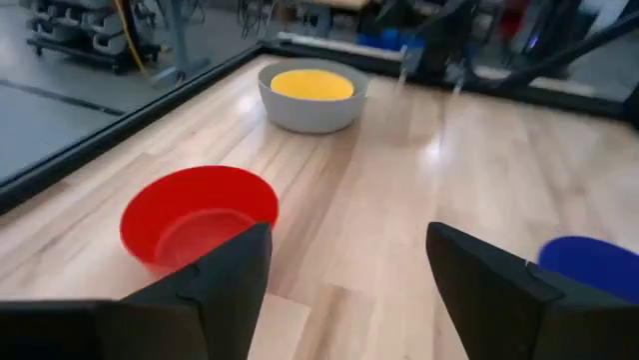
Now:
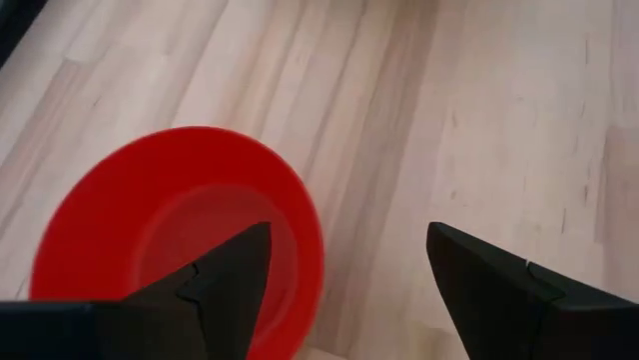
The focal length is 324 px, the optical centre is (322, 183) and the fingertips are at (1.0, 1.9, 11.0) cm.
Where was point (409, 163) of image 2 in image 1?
[331, 213]
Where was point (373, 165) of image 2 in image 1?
[311, 212]
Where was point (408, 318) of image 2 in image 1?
[322, 280]
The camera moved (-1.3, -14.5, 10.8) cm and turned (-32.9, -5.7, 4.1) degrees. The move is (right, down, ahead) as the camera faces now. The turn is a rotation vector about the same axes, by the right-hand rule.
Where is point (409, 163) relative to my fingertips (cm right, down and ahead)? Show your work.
Match in image 1: (331, 213)
Lens distortion: small
Without the rotation = (331, 213) rotated by (32.9, 5.7, -4.1) degrees = (363, 11)
Parallax in y = 11 - 163 = -152 px
Pixels from centre = 11 - 183 = -172 px
Depth = (focal length * move down - pixels from centre * move ahead) / parallax = (324 * (-14.5) - (-172) * 10.8) / (-152) = (-4698 - (-1857.6)) / (-152) = -2840.4 / (-152) = 18.7 cm
Right of the camera = (x - centre x) * depth / focal length = (409 - 322) * 18.7 / 324 = 5.0 cm
Down from the camera = (y - centre y) * depth / focal length = (163 - 183) * 18.7 / 324 = -1.2 cm
Offset = (right, down, depth) - fingertips = (5.0, -1.2, 18.7) - (1.0, 1.9, 11.0) = (4.0, -3.1, 7.7) cm
Between the fingers? no
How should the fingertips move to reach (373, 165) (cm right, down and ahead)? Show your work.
Match in image 1: (311, 212)
Lens distortion: small
Without the rotation = (311, 212) rotated by (32.9, 5.7, -4.1) degrees = (340, 12)
Parallax in y = 12 - 165 = -153 px
Pixels from centre = 12 - 183 = -171 px
Depth = (focal length * move down - pixels from centre * move ahead) / parallax = (324 * (-14.5) - (-171) * 10.8) / (-153) = (-4698 - (-1846.8)) / (-153) = -2851.2 / (-153) = 18.6 cm
Right of the camera = (x - centre x) * depth / focal length = (373 - 322) * 18.6 / 324 = 2.9 cm
Down from the camera = (y - centre y) * depth / focal length = (165 - 183) * 18.6 / 324 = -1.0 cm
Offset = (right, down, depth) - fingertips = (2.9, -1.0, 18.6) - (1.0, 1.9, 11.0) = (1.9, -2.9, 7.6) cm
Between the fingers? no
